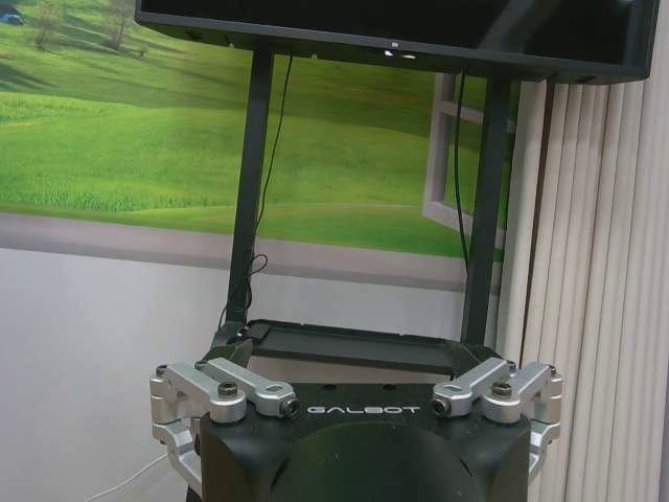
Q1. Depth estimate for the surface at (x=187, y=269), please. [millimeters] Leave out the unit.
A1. 1000

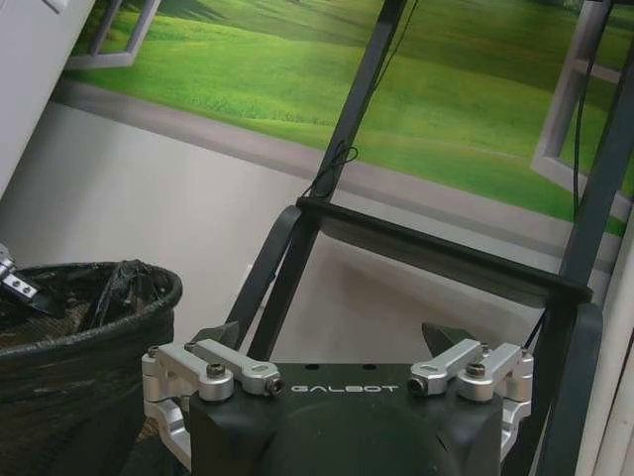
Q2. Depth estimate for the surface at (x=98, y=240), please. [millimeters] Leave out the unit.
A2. 1116

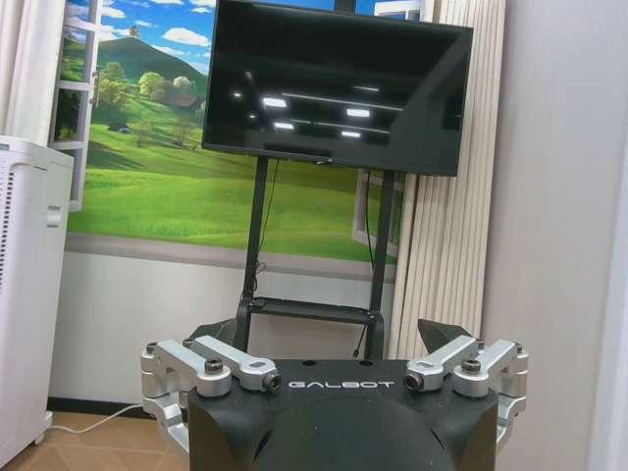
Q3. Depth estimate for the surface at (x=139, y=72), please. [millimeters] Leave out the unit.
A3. 1645

